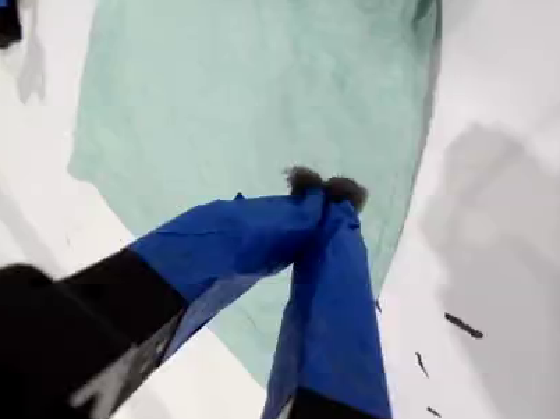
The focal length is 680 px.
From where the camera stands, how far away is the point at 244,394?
0.342 meters

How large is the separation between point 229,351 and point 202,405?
1.56 inches

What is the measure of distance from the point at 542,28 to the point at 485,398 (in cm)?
12.8

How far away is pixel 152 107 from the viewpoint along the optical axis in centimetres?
40.6

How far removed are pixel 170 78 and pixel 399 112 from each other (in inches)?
6.55

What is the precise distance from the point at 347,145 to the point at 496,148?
0.230ft

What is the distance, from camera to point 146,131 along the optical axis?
0.411 metres

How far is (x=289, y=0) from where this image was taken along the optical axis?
0.309 m

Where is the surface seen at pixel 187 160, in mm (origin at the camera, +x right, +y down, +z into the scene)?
(-51, -27, 379)

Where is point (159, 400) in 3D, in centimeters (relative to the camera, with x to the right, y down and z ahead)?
(-7.1, 11.3, 40.1)

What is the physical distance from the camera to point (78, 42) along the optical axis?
1.591 ft

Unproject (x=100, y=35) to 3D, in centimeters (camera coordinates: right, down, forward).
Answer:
(-11.5, -11.2, 45.1)

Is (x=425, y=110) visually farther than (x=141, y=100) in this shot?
No

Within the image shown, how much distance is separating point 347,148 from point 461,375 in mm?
103

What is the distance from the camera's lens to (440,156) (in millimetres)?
253

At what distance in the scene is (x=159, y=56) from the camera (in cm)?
39.6

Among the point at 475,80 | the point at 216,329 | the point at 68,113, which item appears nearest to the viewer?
the point at 475,80

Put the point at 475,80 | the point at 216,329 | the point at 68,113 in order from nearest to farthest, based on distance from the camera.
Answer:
the point at 475,80
the point at 216,329
the point at 68,113

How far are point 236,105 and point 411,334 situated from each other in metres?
0.148

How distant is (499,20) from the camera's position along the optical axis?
23.3 cm

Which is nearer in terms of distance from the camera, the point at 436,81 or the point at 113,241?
the point at 436,81

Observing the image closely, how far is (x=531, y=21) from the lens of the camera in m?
0.224
